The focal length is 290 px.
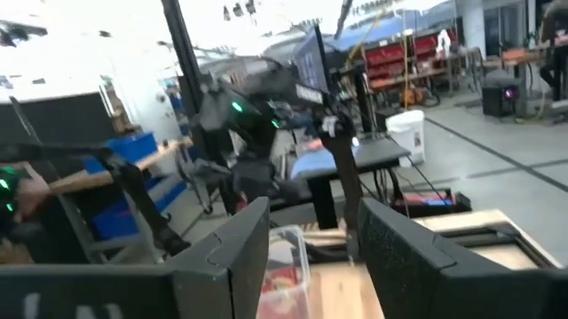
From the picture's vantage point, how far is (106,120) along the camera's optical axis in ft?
11.232

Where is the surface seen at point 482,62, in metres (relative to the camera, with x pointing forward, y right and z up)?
(5.638, 3.896, 2.001)

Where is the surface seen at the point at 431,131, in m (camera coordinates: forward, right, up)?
(5.097, 2.596, 0.558)

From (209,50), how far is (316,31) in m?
4.215

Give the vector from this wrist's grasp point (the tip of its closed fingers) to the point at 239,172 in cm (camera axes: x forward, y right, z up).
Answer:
(38.3, -9.2, 0.2)

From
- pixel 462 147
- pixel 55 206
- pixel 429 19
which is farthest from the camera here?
pixel 429 19

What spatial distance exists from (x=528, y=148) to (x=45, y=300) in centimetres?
481.5

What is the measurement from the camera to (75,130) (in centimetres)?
307.6

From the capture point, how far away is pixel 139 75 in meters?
4.429

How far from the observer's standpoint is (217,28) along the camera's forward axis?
4.880 metres

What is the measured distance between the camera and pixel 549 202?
8.325 ft

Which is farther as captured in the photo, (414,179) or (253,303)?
(414,179)

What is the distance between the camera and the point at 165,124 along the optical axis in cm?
476.4

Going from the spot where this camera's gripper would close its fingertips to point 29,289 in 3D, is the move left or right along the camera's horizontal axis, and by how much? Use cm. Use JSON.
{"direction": "left", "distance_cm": 4.2}

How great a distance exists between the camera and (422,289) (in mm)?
64

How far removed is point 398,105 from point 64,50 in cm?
588.7

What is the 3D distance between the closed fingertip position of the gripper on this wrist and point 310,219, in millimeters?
1335

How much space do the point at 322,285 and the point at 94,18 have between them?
480.5 centimetres

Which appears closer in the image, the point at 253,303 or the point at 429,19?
the point at 253,303

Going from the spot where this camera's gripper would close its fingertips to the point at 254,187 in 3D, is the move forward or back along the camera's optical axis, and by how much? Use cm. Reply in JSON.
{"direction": "forward", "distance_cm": 39.2}

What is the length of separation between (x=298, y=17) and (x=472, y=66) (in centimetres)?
374.1

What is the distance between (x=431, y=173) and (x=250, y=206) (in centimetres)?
397.3

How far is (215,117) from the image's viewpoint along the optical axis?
48.4 cm

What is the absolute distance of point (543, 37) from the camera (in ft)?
14.970

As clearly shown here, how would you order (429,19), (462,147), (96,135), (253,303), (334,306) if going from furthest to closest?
(429,19) > (462,147) > (96,135) > (334,306) > (253,303)

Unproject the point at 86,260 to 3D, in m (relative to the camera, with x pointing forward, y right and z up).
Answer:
(2.833, -2.007, -0.986)

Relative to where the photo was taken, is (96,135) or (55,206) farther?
(96,135)
